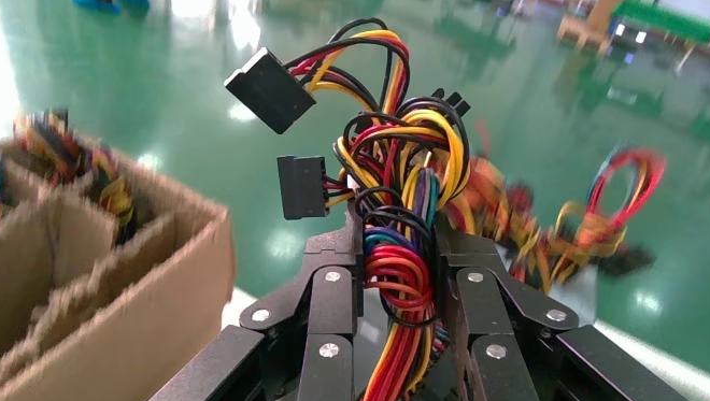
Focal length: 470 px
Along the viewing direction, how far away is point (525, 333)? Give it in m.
Point (525, 333) sits about 0.097m away.

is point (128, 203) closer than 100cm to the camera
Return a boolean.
True

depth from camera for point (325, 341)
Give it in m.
About 0.088m from the camera.

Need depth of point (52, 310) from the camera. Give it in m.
Roughly 0.388m.

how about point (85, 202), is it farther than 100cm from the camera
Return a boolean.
False

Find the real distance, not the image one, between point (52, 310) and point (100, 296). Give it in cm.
Estimated: 4.1cm.

